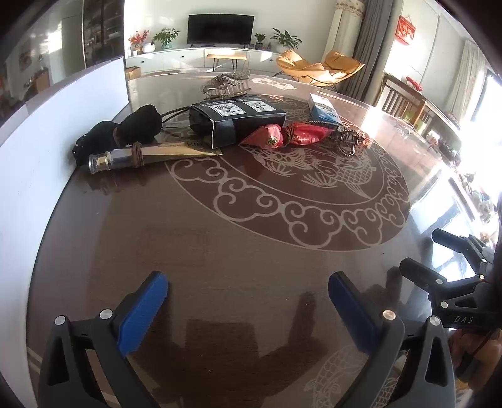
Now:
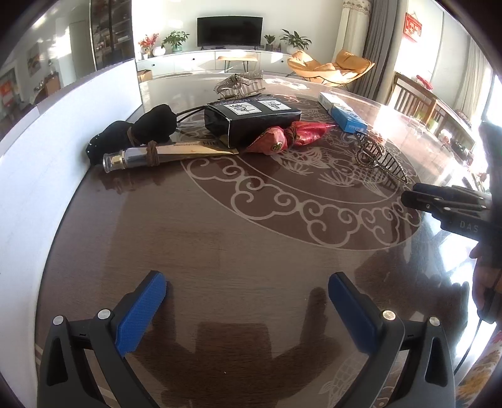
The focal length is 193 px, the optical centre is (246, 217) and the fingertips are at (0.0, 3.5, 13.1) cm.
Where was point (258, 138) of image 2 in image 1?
[242, 139]
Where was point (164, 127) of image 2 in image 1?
[149, 128]
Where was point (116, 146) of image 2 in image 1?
[102, 147]
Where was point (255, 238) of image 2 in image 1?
[238, 239]
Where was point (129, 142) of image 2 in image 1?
[115, 143]
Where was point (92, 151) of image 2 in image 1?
[78, 152]
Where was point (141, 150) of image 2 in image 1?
[126, 152]
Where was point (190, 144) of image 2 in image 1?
[174, 145]
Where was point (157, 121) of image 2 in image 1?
[142, 122]
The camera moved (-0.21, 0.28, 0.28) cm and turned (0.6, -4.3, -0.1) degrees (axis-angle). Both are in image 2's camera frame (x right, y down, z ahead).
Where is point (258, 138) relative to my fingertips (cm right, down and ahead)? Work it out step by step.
Same point in image 1: (242, 139)
Lens distortion: small
Without the rotation = (242, 139) rotated by (-0.6, 4.3, 0.1) degrees = (257, 141)
Shift in y = 141 - 138 = 3 px, too small to triangulate
Depth by eye: about 18.0 cm
Right of the camera: about 1.2 cm
Down from the camera: about -7.8 cm
From the fingertips = (right, down, depth) - fingertips = (1.2, -7.8, 18.0) - (0.0, 3.5, 13.1) = (1.2, -11.3, 4.9) cm
Would the fingertips close on that exact spot? no
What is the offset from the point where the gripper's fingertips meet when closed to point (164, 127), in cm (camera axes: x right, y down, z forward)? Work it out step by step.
Same point in image 1: (149, 128)
Lens distortion: too large to triangulate
Depth by eye: about 17.6 cm
Right of the camera: about -8.6 cm
Down from the camera: about -9.6 cm
From the fingertips = (right, down, depth) - fingertips = (-8.6, -9.6, 17.6) - (0.0, 3.5, 13.1) = (-8.6, -13.1, 4.5) cm
Would the fingertips close on that exact spot? no
